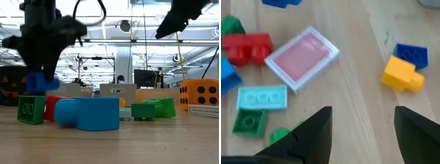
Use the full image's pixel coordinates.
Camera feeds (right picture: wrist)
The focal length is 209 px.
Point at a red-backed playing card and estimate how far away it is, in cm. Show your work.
Position in the image: (302, 57)
Edge pixels: (279, 76), (325, 38)
Size in the image = √((325 - 279)² + (76 - 38)²) = 60 px
Physical size ≈ 9.1 cm
Depth = focal length · physical size / size in the image = 209 · 9.1 / 60 = 31.7 cm
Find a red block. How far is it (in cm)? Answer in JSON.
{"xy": [246, 46], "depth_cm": 29.5}
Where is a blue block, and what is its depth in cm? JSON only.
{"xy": [413, 55], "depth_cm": 31.3}
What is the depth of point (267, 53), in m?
0.302
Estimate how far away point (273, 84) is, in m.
0.299
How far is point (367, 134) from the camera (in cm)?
27.7
